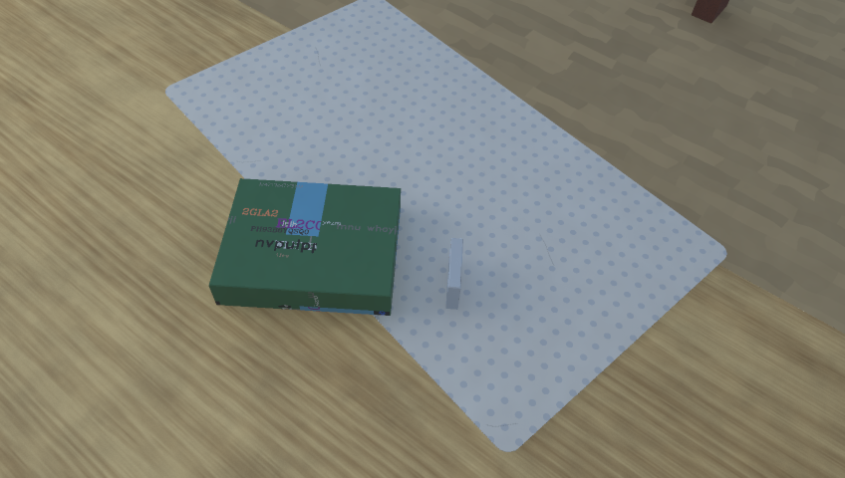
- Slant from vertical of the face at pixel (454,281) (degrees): 90
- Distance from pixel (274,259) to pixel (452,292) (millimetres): 162
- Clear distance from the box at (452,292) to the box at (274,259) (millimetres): 49
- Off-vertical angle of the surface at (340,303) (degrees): 0
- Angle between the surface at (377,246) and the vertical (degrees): 90
